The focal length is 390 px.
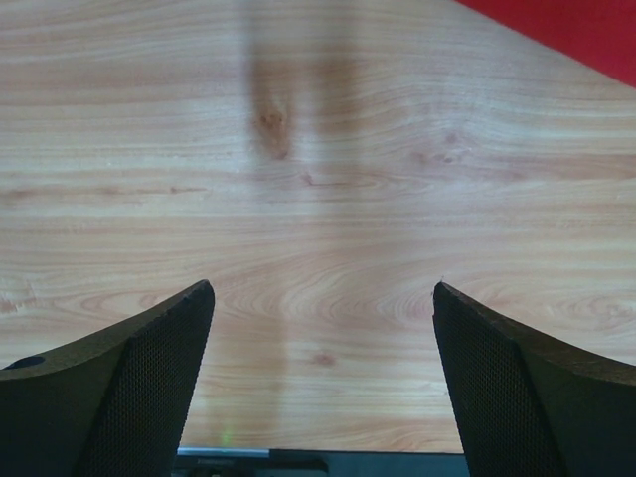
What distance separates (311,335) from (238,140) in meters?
0.14

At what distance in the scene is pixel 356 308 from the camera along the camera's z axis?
0.849ft

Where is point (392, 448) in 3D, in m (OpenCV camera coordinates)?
(0.059, 0.183, 0.340)

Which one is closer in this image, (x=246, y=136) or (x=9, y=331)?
(x=246, y=136)

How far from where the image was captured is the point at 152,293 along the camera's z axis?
258 mm

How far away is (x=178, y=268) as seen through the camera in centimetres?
24.7

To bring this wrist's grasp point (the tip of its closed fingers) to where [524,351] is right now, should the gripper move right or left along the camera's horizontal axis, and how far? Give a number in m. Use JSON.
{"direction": "right", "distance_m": 0.044}

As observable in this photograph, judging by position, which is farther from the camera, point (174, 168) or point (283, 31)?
point (174, 168)

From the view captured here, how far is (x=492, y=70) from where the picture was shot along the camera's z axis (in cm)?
18.2

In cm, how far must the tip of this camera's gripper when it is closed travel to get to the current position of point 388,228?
9.1

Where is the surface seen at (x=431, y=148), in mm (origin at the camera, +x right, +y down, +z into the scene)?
(56, -48, 202)

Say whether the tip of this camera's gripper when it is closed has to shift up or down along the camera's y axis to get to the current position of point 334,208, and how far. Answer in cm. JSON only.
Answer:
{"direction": "up", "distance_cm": 3.9}

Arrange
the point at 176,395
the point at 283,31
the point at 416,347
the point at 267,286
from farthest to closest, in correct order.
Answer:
the point at 416,347 > the point at 267,286 > the point at 283,31 > the point at 176,395

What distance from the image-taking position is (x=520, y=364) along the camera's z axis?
0.269 ft

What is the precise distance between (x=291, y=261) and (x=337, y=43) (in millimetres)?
125

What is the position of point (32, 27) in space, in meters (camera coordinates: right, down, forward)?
(-0.136, -0.100, 0.179)

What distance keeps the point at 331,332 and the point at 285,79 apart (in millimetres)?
166

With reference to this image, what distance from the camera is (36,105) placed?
0.20 meters

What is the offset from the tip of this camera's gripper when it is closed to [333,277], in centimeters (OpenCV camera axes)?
(0.7, 0.3, 9.7)

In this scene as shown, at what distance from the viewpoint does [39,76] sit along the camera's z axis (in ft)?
0.62

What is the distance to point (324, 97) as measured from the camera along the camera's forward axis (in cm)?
19.1

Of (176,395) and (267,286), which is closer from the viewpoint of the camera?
(176,395)

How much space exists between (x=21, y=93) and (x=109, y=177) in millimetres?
56

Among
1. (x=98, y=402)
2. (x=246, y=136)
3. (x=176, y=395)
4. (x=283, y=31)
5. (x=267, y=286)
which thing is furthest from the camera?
(x=267, y=286)

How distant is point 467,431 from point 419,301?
14.4 centimetres

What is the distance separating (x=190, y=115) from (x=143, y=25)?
0.04 m

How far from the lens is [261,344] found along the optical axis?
279mm
